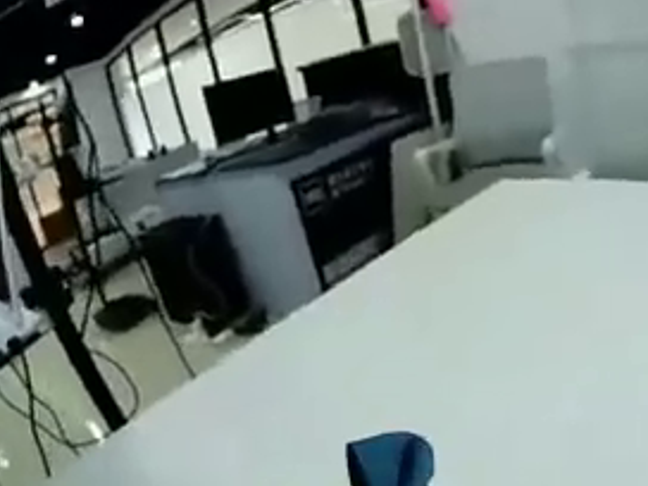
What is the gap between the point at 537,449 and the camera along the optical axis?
31.3 centimetres

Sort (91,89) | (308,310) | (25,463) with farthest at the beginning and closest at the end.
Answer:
1. (91,89)
2. (25,463)
3. (308,310)

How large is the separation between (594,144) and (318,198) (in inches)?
49.81

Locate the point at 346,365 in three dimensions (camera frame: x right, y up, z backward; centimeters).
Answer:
(2.2, -12.3, -49.4)

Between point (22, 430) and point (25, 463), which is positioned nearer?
point (25, 463)

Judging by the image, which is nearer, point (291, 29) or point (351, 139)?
point (351, 139)

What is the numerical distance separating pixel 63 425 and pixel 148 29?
4.941 metres

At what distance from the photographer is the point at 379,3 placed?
3388 millimetres

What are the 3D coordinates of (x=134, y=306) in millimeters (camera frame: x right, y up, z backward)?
(-1198, -383, -3007)

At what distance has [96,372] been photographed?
70.4 cm

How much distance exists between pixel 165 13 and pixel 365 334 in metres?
5.748

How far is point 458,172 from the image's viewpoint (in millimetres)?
2318

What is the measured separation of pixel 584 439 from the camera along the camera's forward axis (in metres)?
0.304

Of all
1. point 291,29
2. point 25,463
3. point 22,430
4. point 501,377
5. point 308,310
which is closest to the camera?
point 501,377

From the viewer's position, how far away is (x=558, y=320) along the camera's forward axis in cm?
45.7

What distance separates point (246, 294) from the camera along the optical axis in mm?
2580

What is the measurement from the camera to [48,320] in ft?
2.017

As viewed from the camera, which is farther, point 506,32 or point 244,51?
point 244,51

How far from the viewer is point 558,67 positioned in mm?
1904

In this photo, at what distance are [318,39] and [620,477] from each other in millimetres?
4089

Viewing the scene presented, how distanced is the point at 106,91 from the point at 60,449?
4.820 meters

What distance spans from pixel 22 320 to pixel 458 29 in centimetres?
236.4

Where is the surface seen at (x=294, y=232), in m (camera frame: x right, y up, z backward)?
(-0.128, 0.046, -2.168)
